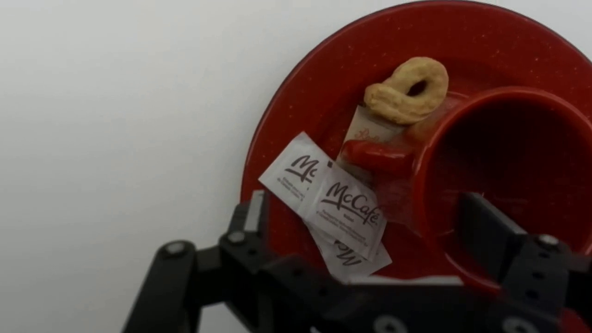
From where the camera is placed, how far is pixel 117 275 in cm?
22.3

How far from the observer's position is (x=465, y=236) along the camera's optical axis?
0.499 ft

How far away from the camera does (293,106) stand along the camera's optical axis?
0.207 meters

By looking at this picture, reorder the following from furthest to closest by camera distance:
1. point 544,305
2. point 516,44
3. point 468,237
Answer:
point 516,44 > point 468,237 > point 544,305

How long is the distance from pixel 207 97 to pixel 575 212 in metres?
0.215

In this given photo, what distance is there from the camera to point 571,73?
21.3cm

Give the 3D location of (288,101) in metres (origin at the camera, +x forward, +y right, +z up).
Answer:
(0.206, -0.005, 0.040)

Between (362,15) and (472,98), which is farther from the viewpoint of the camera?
(362,15)

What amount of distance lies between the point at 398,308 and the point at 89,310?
0.221 m

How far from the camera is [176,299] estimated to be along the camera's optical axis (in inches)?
3.34

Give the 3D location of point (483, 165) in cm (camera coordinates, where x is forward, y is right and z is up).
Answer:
(22.2, 12.2, 0.1)

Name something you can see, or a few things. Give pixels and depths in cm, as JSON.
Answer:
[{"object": "cup", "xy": [514, 157], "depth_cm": 20.0}, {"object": "plate", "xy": [300, 100], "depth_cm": 20.7}]

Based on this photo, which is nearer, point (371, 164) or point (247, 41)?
point (371, 164)

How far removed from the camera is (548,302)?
3.32 inches

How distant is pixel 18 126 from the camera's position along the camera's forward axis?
0.718 feet

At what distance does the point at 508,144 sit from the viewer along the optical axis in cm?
19.9

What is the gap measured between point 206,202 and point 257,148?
0.054m

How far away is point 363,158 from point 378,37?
0.287 feet
